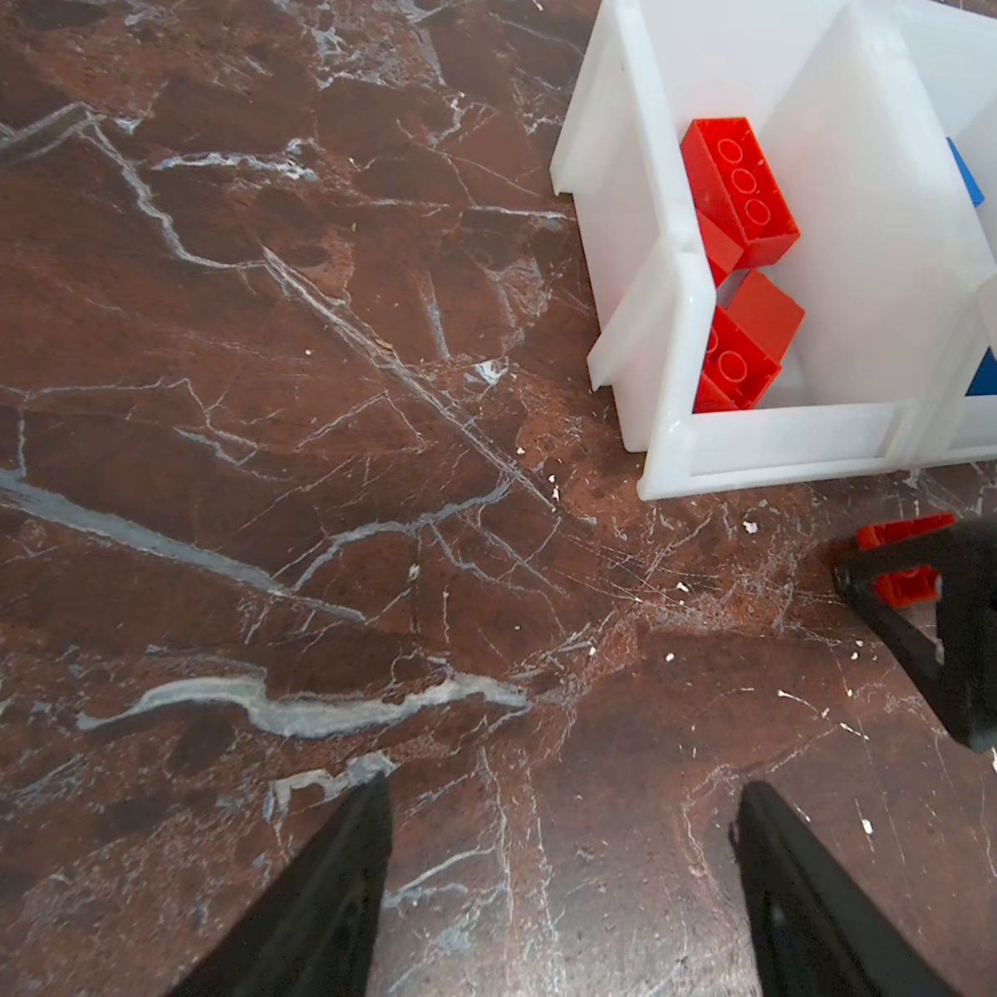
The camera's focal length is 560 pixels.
<question>Along the direction of approach, how far does the bins at pixel 787,430 lie ahead of the tips, in cm? Roughly is fine. Tell me briefly.</question>
<answer>13 cm more.</answer>
<question>To aim at the bins at pixel 787,430, where should the TCP go, across and up or down, in cm? Roughly is fine. Reply in plain English.</question>
<answer>Needs 8 cm to the right and 2 cm up to point at the bins at pixel 787,430.</answer>
